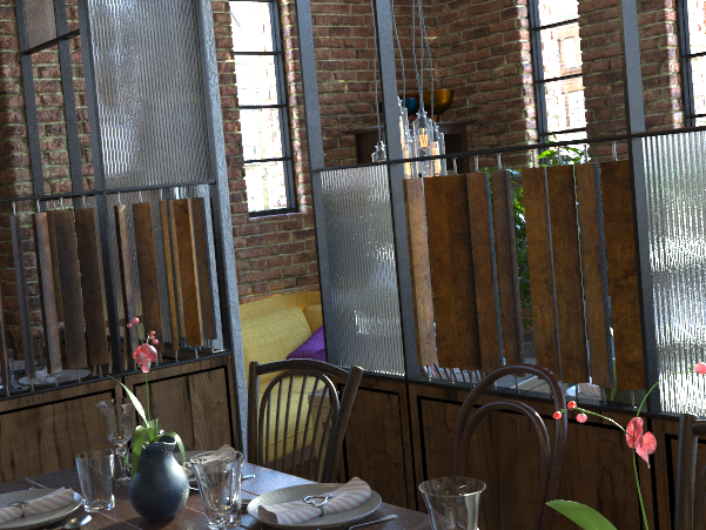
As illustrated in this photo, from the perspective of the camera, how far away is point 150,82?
11.0 feet

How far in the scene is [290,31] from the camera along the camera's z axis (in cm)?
598

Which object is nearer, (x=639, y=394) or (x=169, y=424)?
(x=639, y=394)

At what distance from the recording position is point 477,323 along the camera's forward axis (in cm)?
270

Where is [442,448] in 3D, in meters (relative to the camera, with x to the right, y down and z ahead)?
(0.23, 0.48, 2.81)

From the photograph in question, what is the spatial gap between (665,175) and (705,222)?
0.13 metres

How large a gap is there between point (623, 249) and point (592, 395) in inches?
29.8

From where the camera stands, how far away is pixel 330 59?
6183 millimetres

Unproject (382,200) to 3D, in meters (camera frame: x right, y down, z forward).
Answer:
(0.08, -0.18, 2.90)

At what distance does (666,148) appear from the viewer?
2248 millimetres

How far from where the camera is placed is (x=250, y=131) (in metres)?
5.94

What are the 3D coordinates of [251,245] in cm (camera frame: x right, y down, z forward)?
(-57, -11, 580)

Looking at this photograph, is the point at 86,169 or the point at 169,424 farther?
the point at 86,169

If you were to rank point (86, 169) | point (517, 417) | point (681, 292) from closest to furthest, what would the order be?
point (681, 292), point (517, 417), point (86, 169)

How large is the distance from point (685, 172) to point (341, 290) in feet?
3.73

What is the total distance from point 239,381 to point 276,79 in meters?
2.65

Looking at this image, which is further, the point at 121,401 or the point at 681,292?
the point at 121,401

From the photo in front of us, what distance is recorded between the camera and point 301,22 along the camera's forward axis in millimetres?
3029

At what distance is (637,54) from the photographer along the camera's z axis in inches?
89.8

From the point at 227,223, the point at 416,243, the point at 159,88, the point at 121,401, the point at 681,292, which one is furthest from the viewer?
the point at 227,223

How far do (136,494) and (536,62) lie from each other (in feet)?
15.7

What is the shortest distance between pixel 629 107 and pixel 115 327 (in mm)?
1746

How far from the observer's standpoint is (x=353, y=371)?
2.69 m
